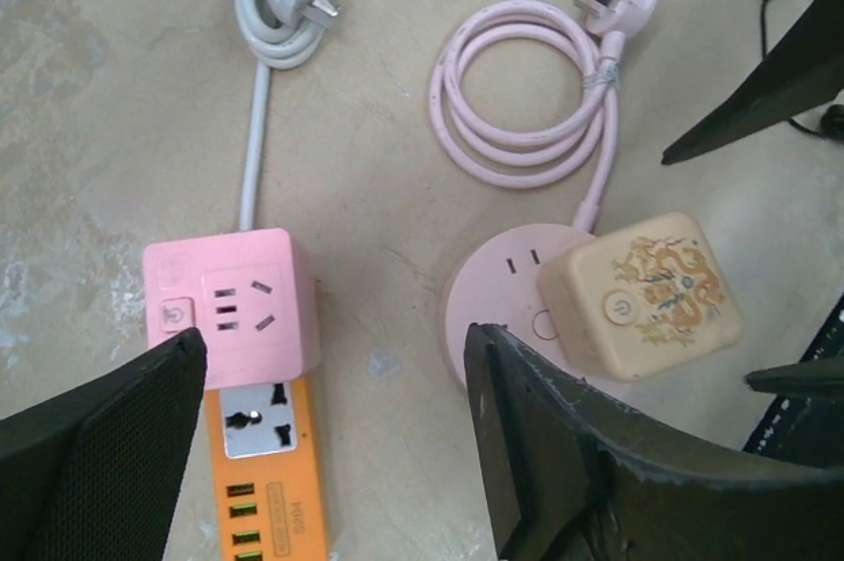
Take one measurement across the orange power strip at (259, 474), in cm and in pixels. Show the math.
Real size ≈ 4.8 cm
Edges: (215, 479), (317, 468)
Size in pixels = √((317 − 215)² + (479 − 468)²) = 103 px
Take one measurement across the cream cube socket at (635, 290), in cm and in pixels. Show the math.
Real size ≈ 5.5 cm
Edges: (614, 233), (665, 369)
Size in pixels = √((665 − 614)² + (369 − 233)²) = 145 px
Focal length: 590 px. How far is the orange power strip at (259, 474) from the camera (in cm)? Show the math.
Depth = focal length × real size / size in pixels = 590 × 4.8 / 103 = 27.5 cm
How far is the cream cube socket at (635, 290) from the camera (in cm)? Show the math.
Depth = focal length × real size / size in pixels = 590 × 5.5 / 145 = 22.4 cm
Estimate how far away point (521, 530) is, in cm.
10.0
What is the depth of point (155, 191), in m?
0.32
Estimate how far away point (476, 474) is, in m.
0.30
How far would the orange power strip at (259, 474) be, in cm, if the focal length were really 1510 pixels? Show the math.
Depth = focal length × real size / size in pixels = 1510 × 4.8 / 103 = 70.4 cm
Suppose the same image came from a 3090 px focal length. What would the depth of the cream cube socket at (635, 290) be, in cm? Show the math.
Depth = focal length × real size / size in pixels = 3090 × 5.5 / 145 = 117.2 cm
